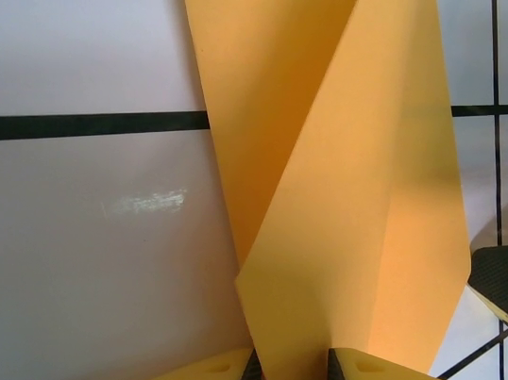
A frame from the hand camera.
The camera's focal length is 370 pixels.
The axial distance from the jaws to the creased orange-yellow paper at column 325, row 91 is 30 millimeters.
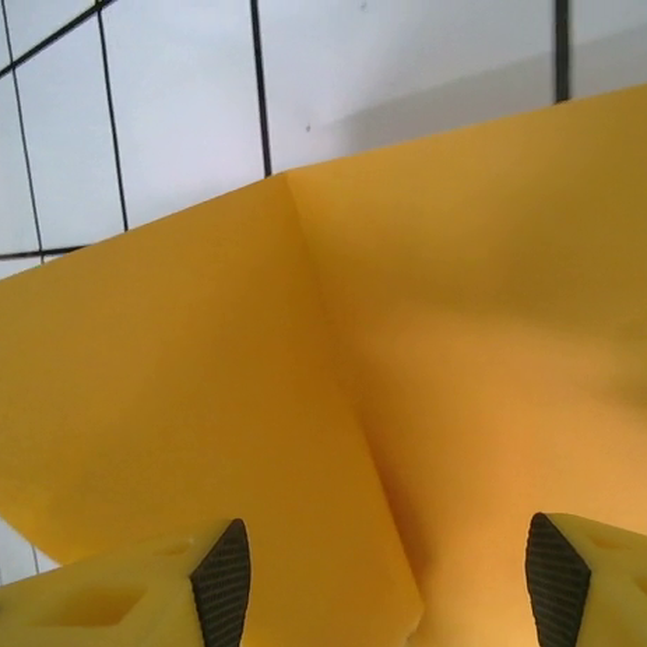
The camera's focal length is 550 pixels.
The axial distance from the jaws to the creased orange-yellow paper at column 439, row 313 is 68 millimeters.
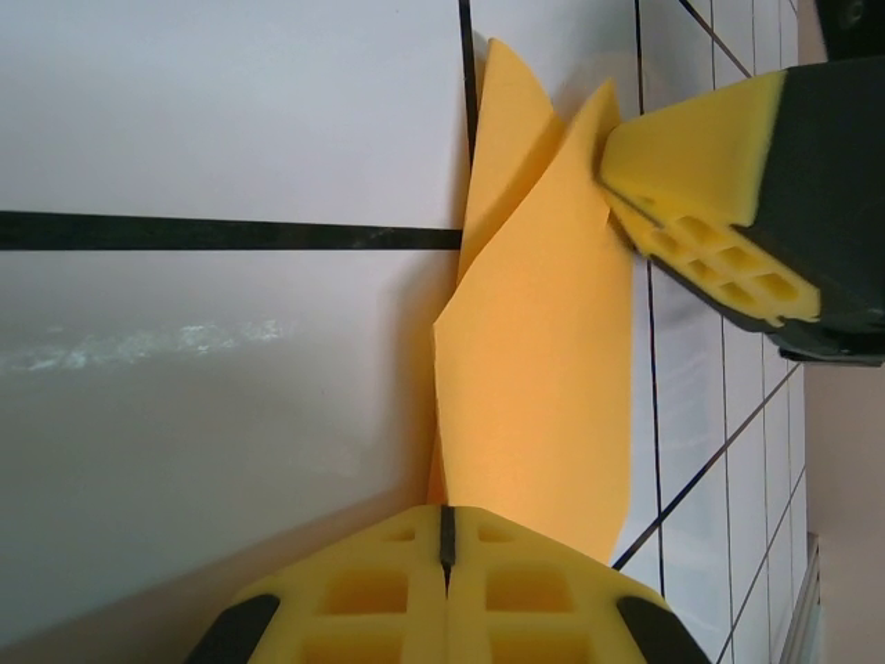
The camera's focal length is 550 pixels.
The axial distance from the jaws to the paper at column 533, row 328 is 45 millimeters.
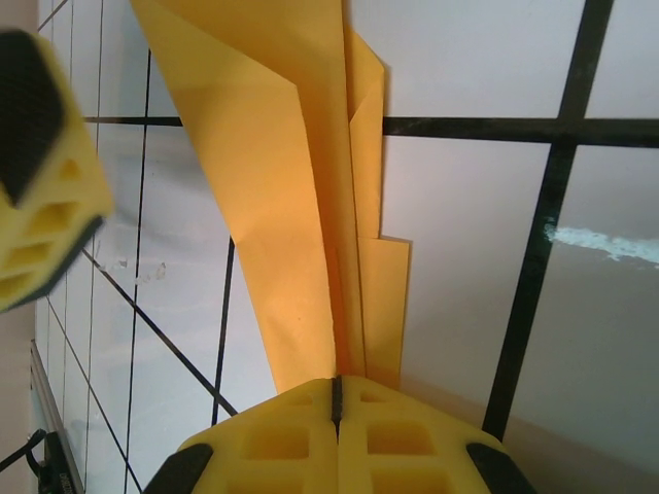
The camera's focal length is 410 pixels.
The axial distance from the jaws to the creased orange-yellow paper at column 252, row 69 is 37 millimeters.
